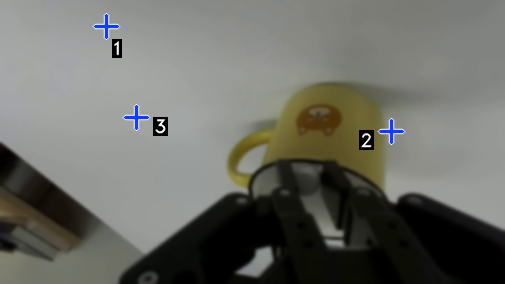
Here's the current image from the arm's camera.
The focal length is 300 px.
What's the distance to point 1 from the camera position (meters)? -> About 0.259 metres
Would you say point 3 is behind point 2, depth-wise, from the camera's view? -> Yes
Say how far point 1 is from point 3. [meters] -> About 0.113 metres
